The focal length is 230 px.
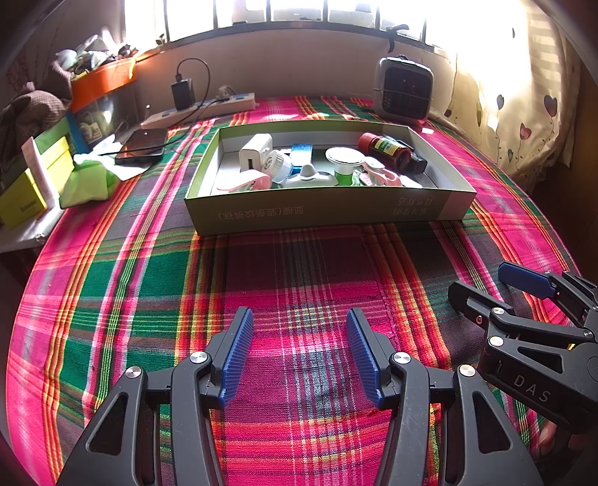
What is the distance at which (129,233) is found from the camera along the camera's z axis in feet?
0.571

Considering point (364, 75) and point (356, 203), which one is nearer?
point (356, 203)

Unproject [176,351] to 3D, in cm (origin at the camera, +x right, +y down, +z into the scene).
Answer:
(-7.0, 5.6, 11.2)

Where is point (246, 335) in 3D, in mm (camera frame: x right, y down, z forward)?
(-25, 39, 104)

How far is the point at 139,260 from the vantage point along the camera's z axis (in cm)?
15.4

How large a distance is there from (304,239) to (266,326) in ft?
0.228

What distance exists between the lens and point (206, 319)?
0.126 metres

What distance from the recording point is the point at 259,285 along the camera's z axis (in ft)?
0.465

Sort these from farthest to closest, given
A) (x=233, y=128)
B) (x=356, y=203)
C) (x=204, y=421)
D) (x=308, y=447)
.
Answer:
(x=233, y=128) > (x=356, y=203) > (x=308, y=447) > (x=204, y=421)

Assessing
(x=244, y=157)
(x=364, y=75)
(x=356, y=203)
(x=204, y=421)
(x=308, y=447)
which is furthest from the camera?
(x=364, y=75)

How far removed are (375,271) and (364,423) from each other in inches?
3.77

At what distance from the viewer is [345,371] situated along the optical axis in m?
0.108

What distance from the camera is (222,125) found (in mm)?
331

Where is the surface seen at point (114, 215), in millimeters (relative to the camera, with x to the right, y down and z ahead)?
(-203, -42, 192)

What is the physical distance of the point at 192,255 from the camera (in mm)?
157

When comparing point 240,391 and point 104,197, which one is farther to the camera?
point 104,197

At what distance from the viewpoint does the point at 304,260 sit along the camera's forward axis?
155 millimetres

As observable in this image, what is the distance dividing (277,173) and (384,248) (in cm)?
10.7

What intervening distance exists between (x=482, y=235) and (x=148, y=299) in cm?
29.2

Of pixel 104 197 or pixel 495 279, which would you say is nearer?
pixel 495 279

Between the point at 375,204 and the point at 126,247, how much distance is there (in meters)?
0.211

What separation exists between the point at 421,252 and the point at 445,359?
8.3 centimetres

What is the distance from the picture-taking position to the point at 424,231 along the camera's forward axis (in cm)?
17.3
